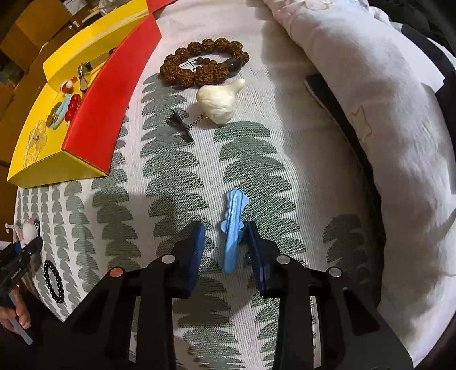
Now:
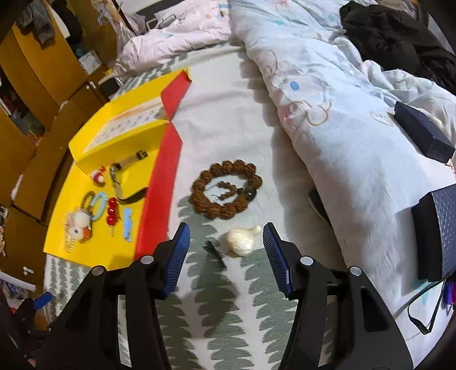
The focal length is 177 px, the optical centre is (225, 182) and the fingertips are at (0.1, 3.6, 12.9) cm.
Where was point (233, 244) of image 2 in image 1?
[204, 97]
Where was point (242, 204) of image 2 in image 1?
[222, 71]
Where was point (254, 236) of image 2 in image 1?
[234, 92]
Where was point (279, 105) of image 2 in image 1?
[273, 4]
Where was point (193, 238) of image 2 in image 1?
[155, 112]
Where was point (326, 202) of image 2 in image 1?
[330, 72]
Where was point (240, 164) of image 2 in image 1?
[224, 41]
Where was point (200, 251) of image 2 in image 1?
[162, 126]
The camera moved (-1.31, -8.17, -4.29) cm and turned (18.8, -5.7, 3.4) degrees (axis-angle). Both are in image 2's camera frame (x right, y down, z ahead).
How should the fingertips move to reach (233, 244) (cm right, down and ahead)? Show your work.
In image 1: (204, 97)
Lens distortion: too large to triangulate
Depth by eye: about 17.0 cm
Right of the camera: about 0.8 cm
Down from the camera: about 6.2 cm
Offset = (right, down, depth) - fingertips = (0.8, 6.2, 17.0) - (0.1, 3.6, 12.9) = (0.7, 2.6, 4.1) cm
Between the fingers? no
